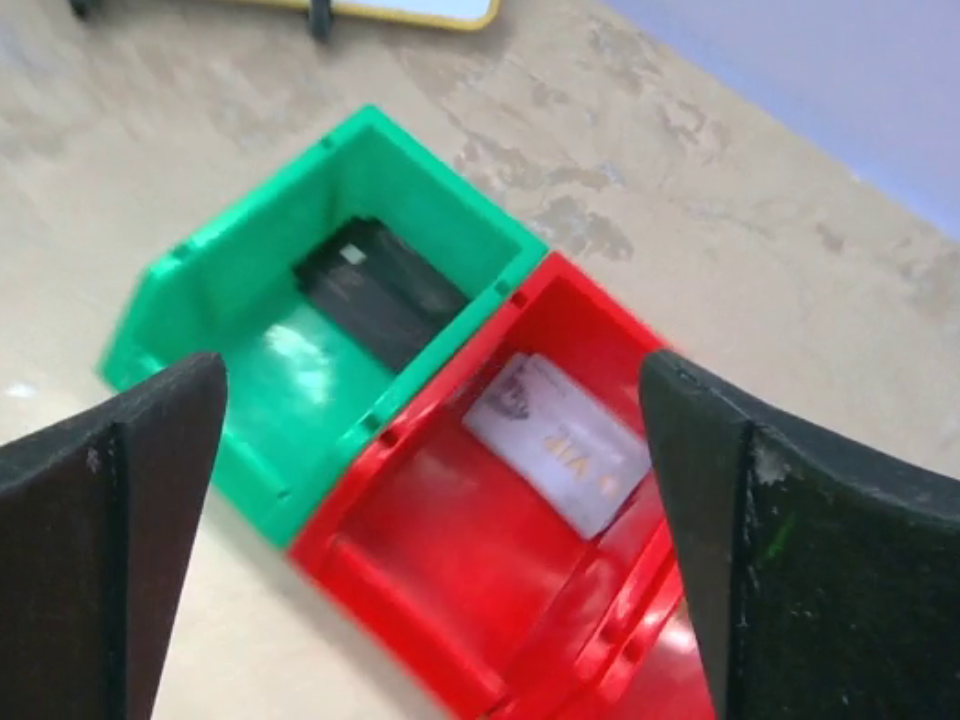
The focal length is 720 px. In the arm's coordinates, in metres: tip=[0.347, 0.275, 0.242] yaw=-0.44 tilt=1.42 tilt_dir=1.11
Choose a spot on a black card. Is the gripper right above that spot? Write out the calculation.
Black card: at (364, 278)
Where the gripper would land: (382, 556)
Offset right in the picture ≈ -0.015 m
Offset up in the picture ≈ 0.142 m
Picture right, in the arm's axes = (cos(yaw), sin(yaw)) = (cos(-0.44), sin(-0.44)) = (0.905, -0.426)
Picture up, in the arm's axes = (-sin(yaw), cos(yaw)) = (0.426, 0.905)
Move = offset right × picture right + offset up × picture up = -0.015 × (0.905, -0.426) + 0.142 × (0.426, 0.905) = (0.047, 0.135) m
Goal = tip + move = (0.347, 0.275) + (0.047, 0.135) = (0.394, 0.410) m
Distance to move = √(0.047² + 0.135²) = 0.143 m
Lined up (within 0.02 m)? 0.143 ≥ 0.02, so no
